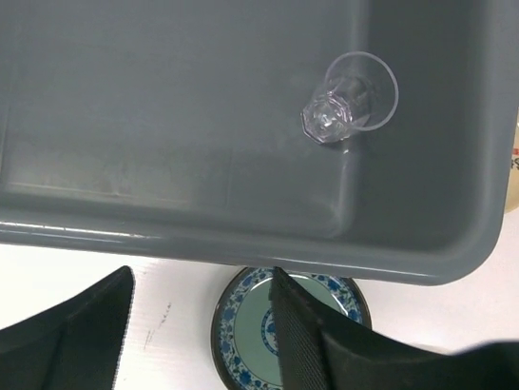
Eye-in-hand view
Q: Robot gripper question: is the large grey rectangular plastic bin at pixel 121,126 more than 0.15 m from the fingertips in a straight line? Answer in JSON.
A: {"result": true}
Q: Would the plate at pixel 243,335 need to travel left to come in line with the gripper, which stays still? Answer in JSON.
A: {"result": true}
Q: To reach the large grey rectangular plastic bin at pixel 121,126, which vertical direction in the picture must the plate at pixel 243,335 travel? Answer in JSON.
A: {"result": "up"}
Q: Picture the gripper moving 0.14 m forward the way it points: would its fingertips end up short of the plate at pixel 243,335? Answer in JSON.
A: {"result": false}
